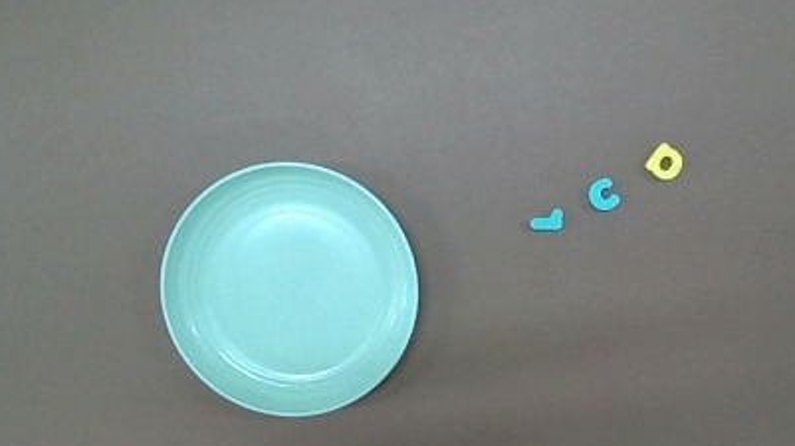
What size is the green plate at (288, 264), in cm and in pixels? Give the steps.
Real span: about 19.8 cm
Edge pixels: (161, 289), (417, 289)
Span in pixels = 417 - 161 = 256 px
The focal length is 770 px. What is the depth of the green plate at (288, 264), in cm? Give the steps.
Distance from the camera = focal length * real span / span in pixels = 770 * 19.8 / 256 = 59.6 cm
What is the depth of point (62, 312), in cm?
61.2
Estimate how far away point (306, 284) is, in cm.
60.8
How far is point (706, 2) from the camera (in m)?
0.59
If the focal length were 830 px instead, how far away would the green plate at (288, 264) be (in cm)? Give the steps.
Distance from the camera = focal length * real span / span in pixels = 830 * 19.8 / 256 = 64.2 cm
